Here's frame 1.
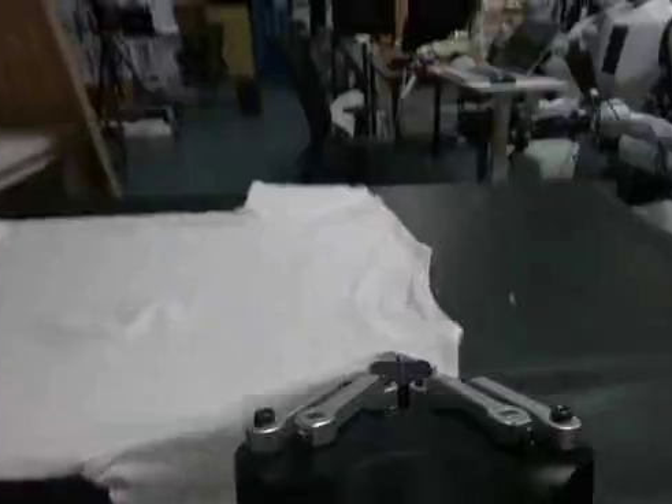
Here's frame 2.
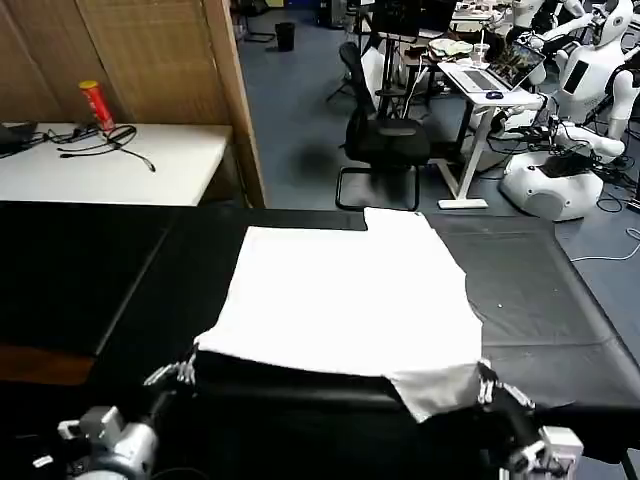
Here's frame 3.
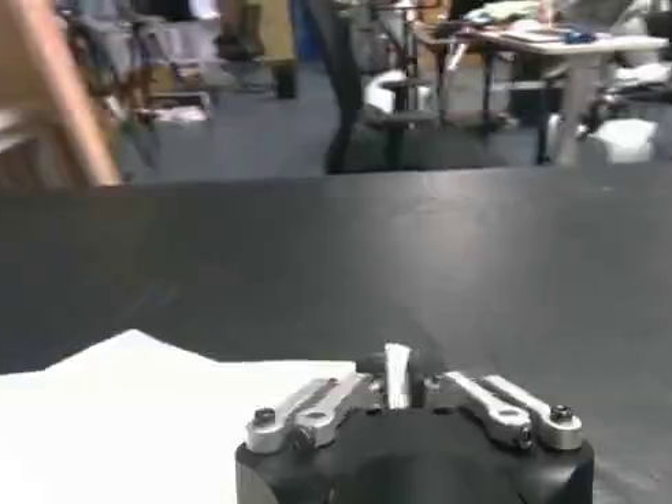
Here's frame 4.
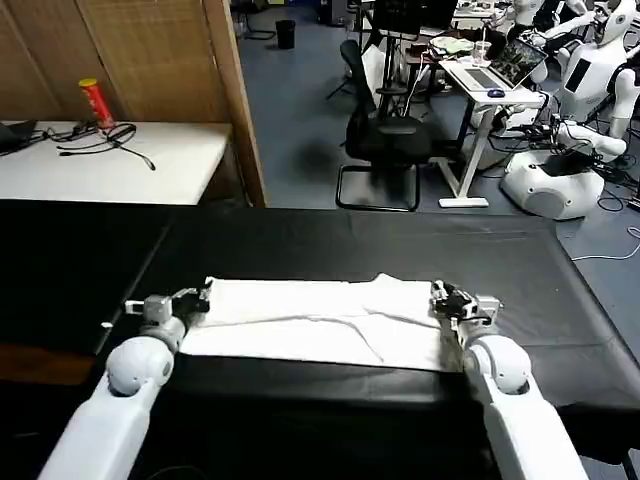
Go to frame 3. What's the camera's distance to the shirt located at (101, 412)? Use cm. 22.3
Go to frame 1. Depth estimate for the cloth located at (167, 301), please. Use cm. 48.6
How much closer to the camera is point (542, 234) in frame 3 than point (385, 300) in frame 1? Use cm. 12.9
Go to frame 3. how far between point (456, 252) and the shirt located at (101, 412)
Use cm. 23.6
